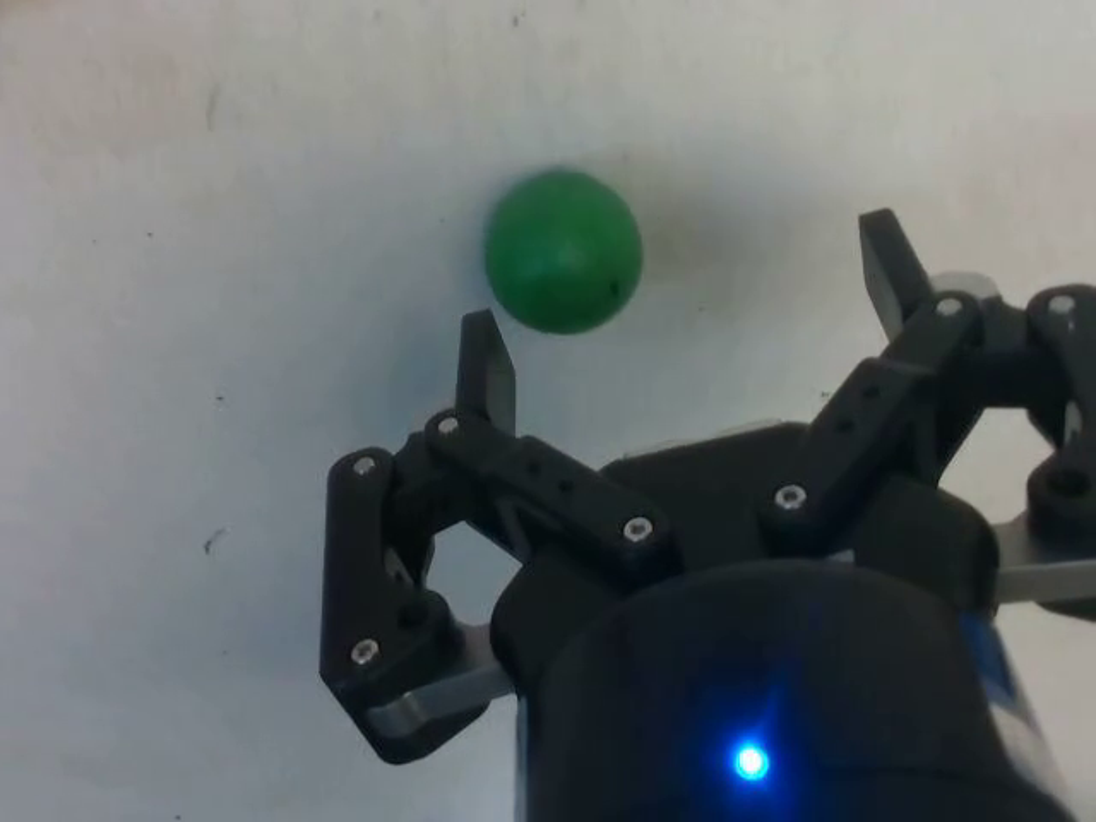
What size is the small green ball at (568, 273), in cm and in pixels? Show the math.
Actual size ≈ 4.4 cm
Edges: (539, 172), (585, 331)
Size in the image = √((585 - 539)² + (331 - 172)²) = 166 px
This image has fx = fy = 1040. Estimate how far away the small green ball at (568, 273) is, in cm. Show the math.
Distance from the camera = focal length × actual size / size in the image = 1040 × 4.4 / 166 = 27.6 cm
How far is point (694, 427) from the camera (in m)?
0.36
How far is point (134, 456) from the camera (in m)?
0.35
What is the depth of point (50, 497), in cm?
36.4
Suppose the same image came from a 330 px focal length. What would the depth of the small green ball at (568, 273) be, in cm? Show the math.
Distance from the camera = focal length × actual size / size in the image = 330 × 4.4 / 166 = 8.7 cm
